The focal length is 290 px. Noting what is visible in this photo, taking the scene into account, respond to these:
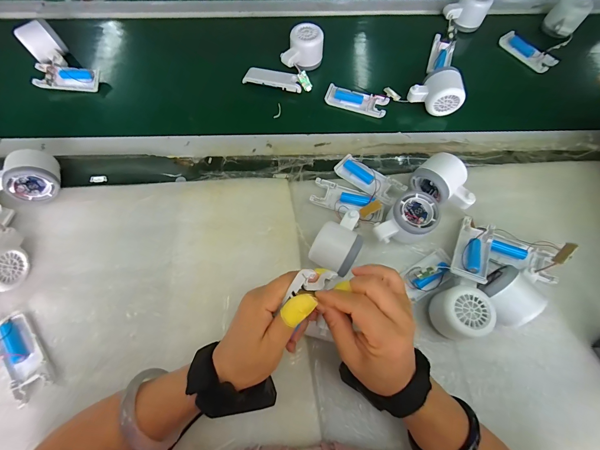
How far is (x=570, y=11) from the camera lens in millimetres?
529

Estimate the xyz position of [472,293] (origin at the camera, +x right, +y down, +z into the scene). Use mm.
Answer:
(200, 79, 334)

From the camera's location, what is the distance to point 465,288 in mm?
340

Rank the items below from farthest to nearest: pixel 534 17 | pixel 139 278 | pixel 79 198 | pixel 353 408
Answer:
pixel 534 17 > pixel 79 198 > pixel 139 278 > pixel 353 408

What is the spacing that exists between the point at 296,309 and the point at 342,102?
1.268ft

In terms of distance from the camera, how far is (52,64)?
0.501 m

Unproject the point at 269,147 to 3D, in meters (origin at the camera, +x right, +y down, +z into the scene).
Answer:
(-0.050, -0.126, 0.467)

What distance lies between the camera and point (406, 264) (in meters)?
0.391

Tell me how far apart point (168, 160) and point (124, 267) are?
0.172 m

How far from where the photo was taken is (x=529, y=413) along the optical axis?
33.6 cm

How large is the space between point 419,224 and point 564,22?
526mm

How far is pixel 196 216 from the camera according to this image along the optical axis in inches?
16.19

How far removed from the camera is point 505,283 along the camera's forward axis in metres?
0.329

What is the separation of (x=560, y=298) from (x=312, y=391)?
330 mm

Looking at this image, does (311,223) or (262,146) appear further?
(262,146)

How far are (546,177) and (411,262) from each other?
25.8 cm

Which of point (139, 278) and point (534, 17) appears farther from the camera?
point (534, 17)

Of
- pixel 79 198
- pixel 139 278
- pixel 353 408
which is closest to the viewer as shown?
pixel 353 408

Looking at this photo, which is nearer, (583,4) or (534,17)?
(583,4)

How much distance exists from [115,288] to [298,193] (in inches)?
10.86

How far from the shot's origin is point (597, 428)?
1.092 feet

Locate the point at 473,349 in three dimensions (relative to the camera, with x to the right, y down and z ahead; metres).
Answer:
(0.212, 0.152, 0.353)

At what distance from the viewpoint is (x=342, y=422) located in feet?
1.069
